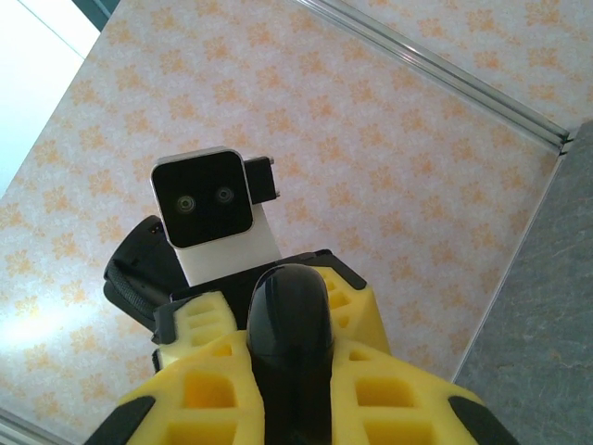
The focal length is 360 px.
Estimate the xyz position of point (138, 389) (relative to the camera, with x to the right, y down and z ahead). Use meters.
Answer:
(-0.029, 0.031, 0.065)

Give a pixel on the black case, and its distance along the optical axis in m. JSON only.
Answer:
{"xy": [289, 324], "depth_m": 0.079}

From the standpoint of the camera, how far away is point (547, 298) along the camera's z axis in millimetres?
553

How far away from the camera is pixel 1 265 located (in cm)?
71.3

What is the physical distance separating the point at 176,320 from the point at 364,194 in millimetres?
641

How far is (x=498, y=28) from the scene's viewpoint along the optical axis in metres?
0.607

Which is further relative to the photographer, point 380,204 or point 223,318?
point 380,204

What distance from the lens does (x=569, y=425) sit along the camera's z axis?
1.398 feet

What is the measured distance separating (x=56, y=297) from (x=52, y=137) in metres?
0.323

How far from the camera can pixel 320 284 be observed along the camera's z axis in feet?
0.292

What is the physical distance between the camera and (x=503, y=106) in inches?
29.64

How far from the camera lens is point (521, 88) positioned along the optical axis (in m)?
0.707

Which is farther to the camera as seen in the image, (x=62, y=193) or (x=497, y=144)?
(x=497, y=144)

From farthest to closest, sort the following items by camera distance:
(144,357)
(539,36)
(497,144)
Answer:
1. (497,144)
2. (144,357)
3. (539,36)

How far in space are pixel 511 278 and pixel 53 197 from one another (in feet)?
2.952

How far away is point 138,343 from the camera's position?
71.8cm

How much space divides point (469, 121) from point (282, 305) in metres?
0.815

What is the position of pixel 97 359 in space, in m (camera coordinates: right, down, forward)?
(-0.401, 0.277, 0.711)
